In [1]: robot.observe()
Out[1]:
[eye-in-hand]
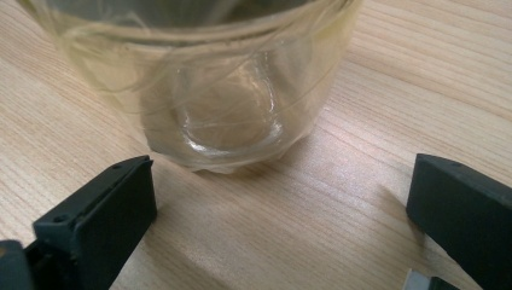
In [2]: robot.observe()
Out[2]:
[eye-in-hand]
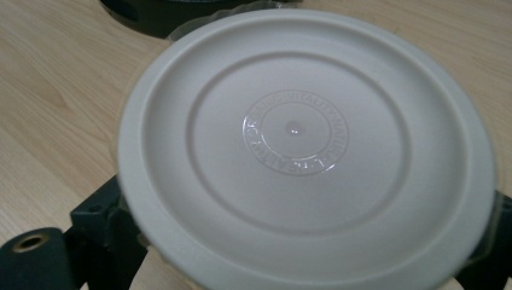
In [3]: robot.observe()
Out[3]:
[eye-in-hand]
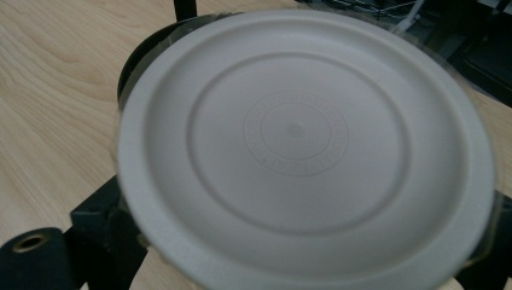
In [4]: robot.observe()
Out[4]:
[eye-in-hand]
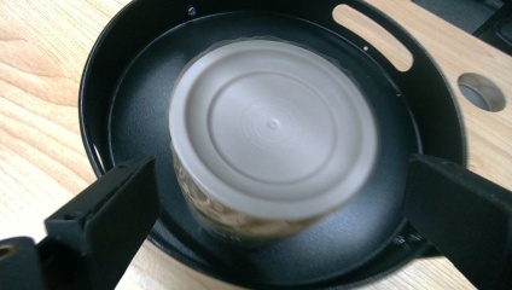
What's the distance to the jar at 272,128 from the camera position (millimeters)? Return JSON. {"estimate_mm": 106}
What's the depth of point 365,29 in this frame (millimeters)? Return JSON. {"estimate_mm": 278}
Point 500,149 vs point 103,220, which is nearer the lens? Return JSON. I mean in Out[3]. {"estimate": "point 103,220"}
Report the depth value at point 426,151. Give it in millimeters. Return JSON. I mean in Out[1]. {"estimate_mm": 107}
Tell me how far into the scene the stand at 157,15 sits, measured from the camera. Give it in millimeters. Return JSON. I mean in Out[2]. {"estimate_mm": 235}
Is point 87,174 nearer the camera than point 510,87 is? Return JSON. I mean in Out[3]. {"estimate": true}
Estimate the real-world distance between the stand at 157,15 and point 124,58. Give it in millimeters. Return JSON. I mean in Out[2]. {"estimate_mm": 49}
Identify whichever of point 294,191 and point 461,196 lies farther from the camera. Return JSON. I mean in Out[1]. {"estimate": "point 294,191"}
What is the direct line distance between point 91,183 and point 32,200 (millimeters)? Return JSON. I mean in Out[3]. {"estimate_mm": 45}
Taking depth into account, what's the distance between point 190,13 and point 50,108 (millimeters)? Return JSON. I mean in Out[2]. {"estimate_mm": 138}
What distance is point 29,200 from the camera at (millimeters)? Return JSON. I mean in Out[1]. {"estimate_mm": 99}
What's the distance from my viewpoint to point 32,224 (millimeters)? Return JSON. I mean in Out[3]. {"estimate_mm": 205}
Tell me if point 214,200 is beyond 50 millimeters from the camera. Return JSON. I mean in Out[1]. {"estimate": true}
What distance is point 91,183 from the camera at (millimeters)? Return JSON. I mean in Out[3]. {"estimate_mm": 229}
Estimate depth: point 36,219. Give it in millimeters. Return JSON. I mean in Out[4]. {"estimate_mm": 153}
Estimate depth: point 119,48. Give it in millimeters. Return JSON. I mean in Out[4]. {"estimate_mm": 189}
